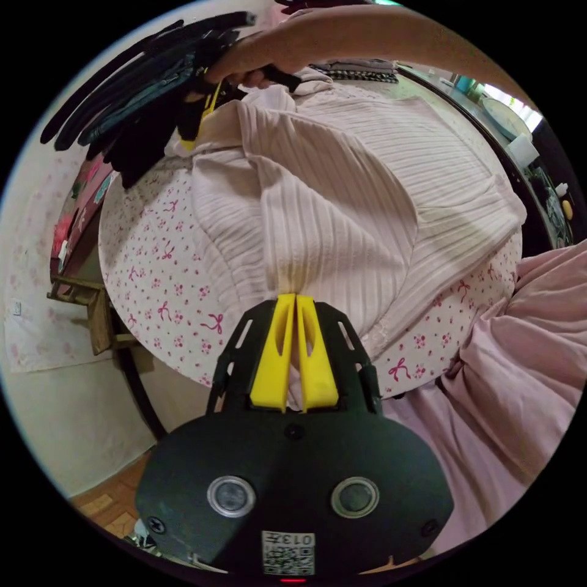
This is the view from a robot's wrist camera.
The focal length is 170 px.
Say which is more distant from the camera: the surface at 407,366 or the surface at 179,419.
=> surface at 179,419
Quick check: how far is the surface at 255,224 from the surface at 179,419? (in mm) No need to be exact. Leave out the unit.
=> 1622
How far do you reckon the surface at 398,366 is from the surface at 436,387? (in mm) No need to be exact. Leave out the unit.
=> 75
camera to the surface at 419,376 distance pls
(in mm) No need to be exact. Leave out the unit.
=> 172
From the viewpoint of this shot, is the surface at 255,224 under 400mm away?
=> yes
